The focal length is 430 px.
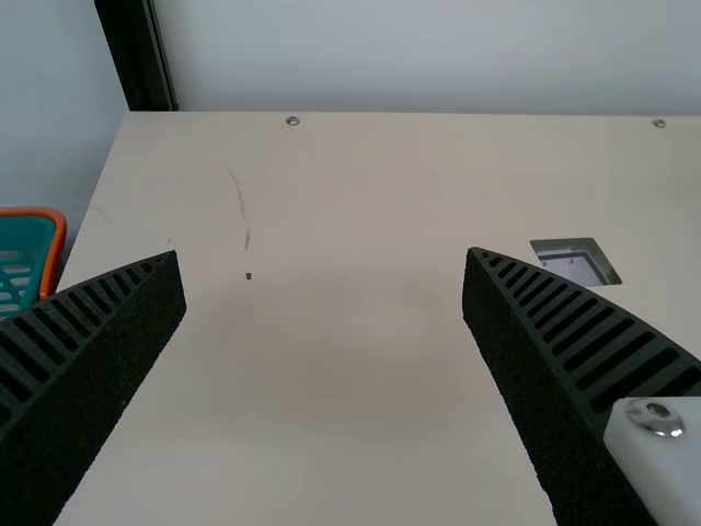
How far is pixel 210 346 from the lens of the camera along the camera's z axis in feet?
0.89

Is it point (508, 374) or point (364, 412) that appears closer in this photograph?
point (508, 374)

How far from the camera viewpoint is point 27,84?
0.45 m

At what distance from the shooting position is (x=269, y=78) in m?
0.48

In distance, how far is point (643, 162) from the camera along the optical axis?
0.45 m

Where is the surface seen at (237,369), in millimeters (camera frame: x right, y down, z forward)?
(-70, 70, 263)

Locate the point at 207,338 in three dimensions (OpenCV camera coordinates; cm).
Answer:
(-9.3, 5.3, 27.6)

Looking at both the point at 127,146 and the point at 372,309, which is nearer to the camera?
the point at 372,309

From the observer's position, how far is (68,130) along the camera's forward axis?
1.611 ft

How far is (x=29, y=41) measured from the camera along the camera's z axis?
0.42 m

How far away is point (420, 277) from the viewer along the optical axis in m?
0.32

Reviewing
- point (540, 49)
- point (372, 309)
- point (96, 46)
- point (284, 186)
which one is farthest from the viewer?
point (540, 49)

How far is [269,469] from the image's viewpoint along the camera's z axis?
22.8 cm

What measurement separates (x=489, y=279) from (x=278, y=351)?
7.73 inches

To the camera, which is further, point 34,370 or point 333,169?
point 333,169

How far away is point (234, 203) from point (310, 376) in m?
0.17

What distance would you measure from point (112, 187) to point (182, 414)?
0.22 m

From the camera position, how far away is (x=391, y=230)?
1.164 ft

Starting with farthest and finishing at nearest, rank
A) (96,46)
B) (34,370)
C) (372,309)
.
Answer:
1. (96,46)
2. (372,309)
3. (34,370)

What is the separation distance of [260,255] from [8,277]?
30.8 cm

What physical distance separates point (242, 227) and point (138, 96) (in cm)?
21.1

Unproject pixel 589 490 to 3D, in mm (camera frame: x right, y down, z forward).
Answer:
(37, 36, 65)

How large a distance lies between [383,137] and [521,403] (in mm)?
387
